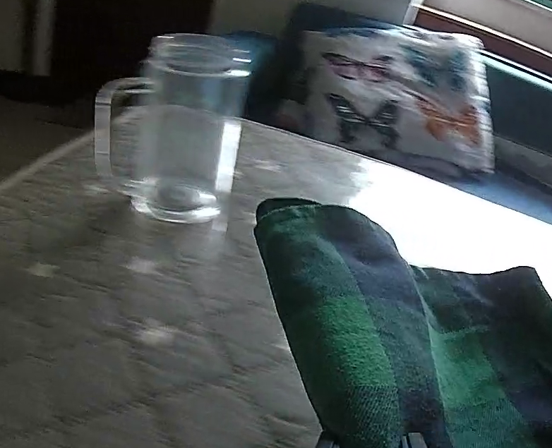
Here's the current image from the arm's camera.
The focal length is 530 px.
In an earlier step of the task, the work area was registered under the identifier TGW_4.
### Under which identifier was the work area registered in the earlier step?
The work area was registered under the identifier TGW_4.

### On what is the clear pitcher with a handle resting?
The clear pitcher is resting on the table.

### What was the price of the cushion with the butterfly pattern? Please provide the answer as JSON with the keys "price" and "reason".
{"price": null, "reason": "The price of the cushion cannot be determined from the photo."}

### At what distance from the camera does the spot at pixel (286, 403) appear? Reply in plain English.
The spot at pixel (286, 403) sits 29.3cm from the camera.

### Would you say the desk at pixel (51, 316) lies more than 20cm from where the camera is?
Yes

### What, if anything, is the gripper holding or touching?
The gripper appears to be holding a green and dark blue plaid cloth.

